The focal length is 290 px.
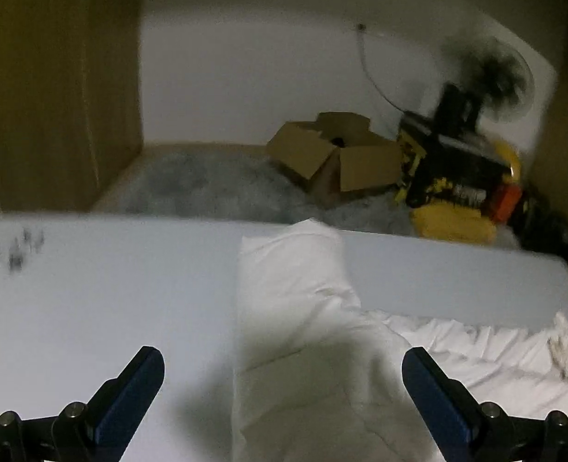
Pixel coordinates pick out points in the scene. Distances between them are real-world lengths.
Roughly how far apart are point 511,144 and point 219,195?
1.96 m

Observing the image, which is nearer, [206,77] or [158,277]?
[158,277]

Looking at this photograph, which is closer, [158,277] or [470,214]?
[158,277]

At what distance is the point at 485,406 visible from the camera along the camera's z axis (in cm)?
5.8

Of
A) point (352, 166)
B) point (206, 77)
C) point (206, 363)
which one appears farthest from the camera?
point (206, 77)

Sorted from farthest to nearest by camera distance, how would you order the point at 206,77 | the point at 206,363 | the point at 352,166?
1. the point at 206,77
2. the point at 352,166
3. the point at 206,363

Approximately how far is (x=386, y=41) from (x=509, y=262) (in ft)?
4.50

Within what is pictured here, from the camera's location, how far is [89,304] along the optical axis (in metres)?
0.26

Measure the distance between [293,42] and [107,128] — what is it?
0.99 m

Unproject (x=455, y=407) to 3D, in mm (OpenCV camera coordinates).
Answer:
(51, 50, 62)

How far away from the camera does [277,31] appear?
4.024 ft

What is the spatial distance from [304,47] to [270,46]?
174 mm

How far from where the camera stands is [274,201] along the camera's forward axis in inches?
44.54

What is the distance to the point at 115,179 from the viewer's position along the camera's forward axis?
46.82 inches

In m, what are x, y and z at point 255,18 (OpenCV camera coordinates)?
(-0.146, -1.103, 1.183)

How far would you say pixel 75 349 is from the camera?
0.688 ft

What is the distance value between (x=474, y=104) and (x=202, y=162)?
1419 mm

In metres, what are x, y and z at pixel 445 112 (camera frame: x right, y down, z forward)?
(0.761, -0.587, 1.132)

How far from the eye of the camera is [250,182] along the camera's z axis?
1.24 meters

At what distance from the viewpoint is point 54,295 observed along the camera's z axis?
25.5cm

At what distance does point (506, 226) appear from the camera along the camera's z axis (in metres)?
1.40

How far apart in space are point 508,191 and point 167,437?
6.111 ft

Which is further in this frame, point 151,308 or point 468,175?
point 468,175
